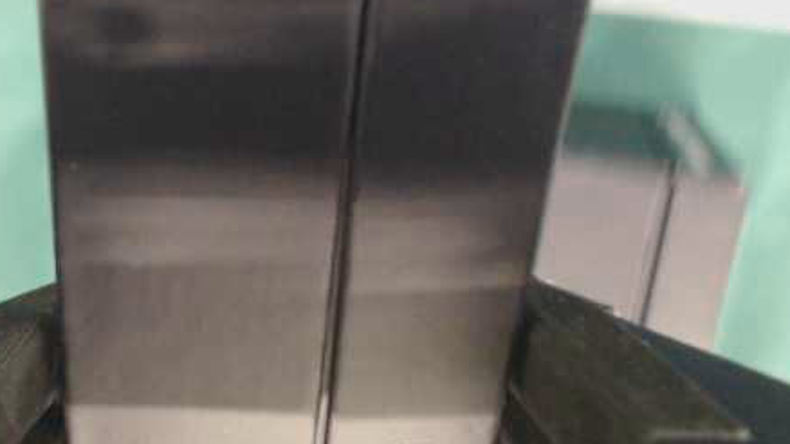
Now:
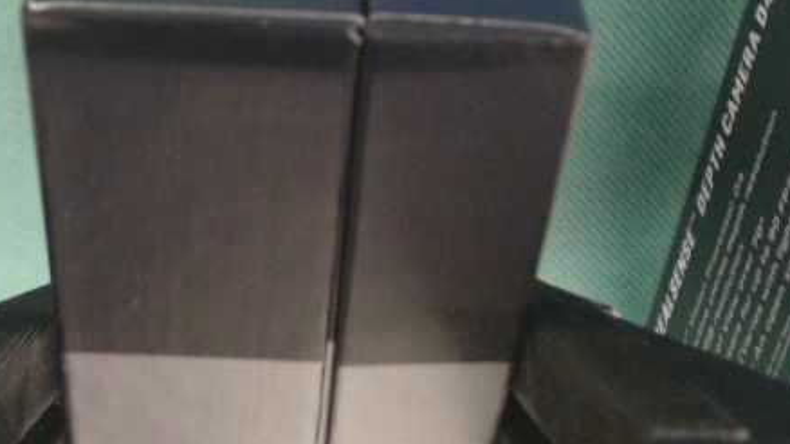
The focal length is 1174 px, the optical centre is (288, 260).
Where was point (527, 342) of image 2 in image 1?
on the gripper
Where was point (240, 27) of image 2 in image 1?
moved
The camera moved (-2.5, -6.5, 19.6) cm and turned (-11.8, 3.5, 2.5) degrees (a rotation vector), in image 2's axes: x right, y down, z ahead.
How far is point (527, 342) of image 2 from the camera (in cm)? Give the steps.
Same point in image 1: it moves with the camera, so can't triangulate
Estimated depth: about 12.9 cm
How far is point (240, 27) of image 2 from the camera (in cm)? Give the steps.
Same point in image 1: it moved, so can't triangulate
Estimated depth: about 9.7 cm
